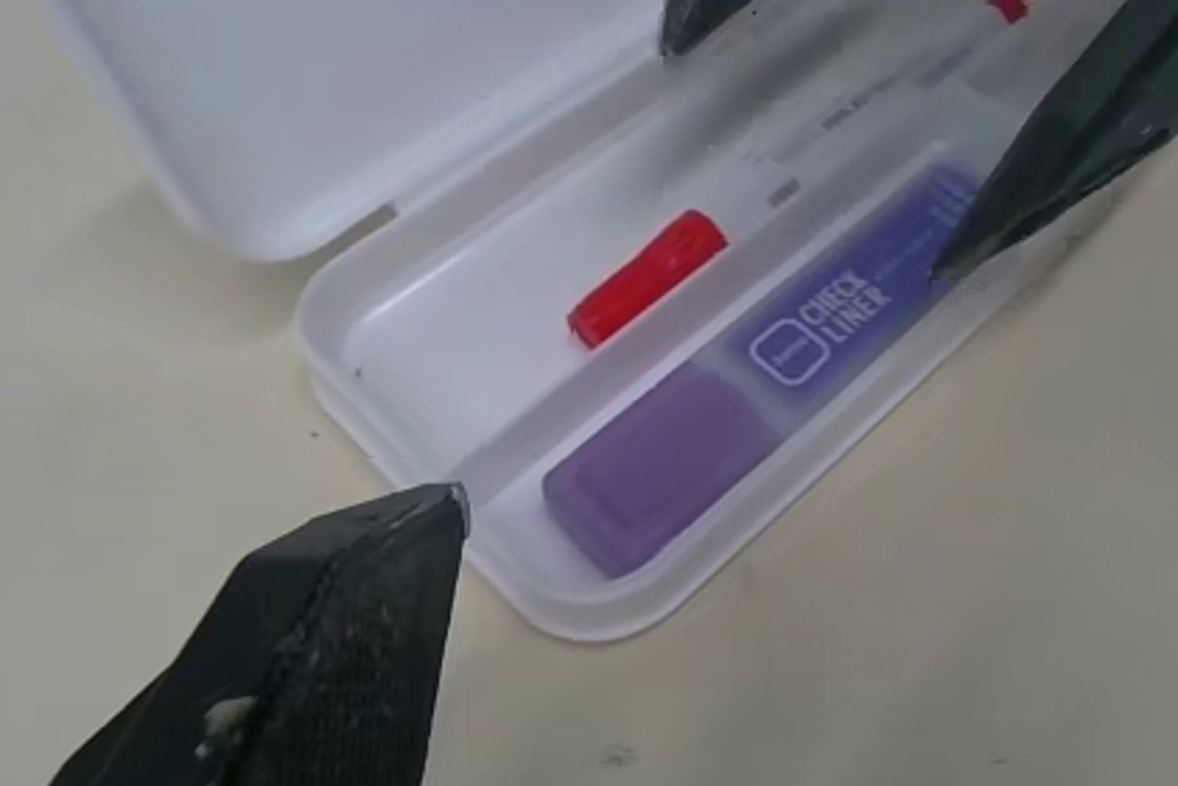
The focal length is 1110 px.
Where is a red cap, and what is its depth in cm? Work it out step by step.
Position in the image: (692, 239)
Edge pixels: (576, 336), (712, 223)
Apparent size = √((712 − 576)² + (336 − 223)²) = 177 px
Real size ≈ 3.5 cm
Distance from the camera = focal length × real size / apparent size = 1110 × 3.5 / 177 = 21.9 cm
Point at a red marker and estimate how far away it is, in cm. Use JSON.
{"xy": [793, 163], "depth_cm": 23.1}
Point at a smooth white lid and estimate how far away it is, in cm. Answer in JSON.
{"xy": [334, 79], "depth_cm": 19.3}
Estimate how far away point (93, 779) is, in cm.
6.1
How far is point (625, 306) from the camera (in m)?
0.20
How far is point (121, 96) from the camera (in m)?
0.17
